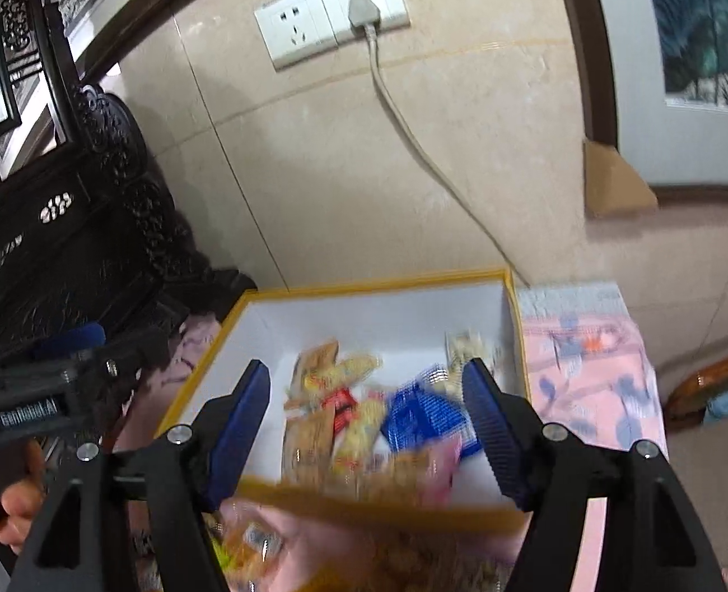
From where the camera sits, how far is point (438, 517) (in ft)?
0.598

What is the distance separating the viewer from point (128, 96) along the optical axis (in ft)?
1.307

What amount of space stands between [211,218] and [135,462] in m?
0.533

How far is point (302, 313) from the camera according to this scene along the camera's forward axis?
423 mm

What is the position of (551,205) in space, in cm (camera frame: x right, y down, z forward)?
(23.3, -11.0, 37.3)

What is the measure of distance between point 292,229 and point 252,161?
11.8 cm

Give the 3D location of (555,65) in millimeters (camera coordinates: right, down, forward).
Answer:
(205, -241, 263)

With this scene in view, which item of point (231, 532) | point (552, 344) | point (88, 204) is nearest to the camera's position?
point (231, 532)

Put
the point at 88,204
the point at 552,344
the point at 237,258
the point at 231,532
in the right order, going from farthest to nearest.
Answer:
1. the point at 237,258
2. the point at 88,204
3. the point at 552,344
4. the point at 231,532

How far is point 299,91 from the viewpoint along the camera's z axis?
1.177 feet

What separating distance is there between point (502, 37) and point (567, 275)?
0.326 meters

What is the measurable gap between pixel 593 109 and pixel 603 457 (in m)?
0.346

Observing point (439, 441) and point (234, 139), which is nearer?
point (439, 441)

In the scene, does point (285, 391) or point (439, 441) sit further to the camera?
point (285, 391)

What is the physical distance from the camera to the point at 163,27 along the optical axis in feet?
1.026

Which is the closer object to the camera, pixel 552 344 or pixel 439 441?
pixel 439 441

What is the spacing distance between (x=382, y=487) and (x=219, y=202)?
0.463 metres

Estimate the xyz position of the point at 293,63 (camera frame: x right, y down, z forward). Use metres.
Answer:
(-0.085, -0.273, 0.334)

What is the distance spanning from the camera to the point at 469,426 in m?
0.296

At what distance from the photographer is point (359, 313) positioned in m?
0.399

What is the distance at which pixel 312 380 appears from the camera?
0.396m

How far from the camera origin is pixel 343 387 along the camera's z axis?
0.387 metres

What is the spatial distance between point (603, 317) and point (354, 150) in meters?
0.382
